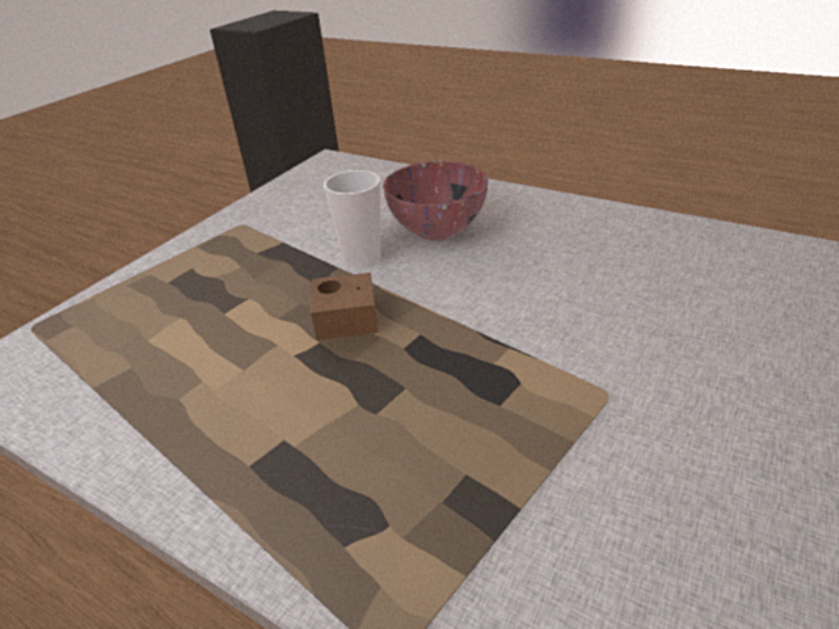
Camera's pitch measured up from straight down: 53°
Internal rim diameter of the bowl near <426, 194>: 13 cm
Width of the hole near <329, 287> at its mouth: 3 cm
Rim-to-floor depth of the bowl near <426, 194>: 7 cm
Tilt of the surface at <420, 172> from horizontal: 82°
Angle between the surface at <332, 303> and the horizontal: 2°
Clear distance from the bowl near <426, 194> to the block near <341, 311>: 11 cm
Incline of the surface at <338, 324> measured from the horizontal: 90°
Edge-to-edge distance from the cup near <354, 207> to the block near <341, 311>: 7 cm
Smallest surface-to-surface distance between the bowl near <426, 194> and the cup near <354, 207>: 2 cm
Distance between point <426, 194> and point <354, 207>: 18 cm
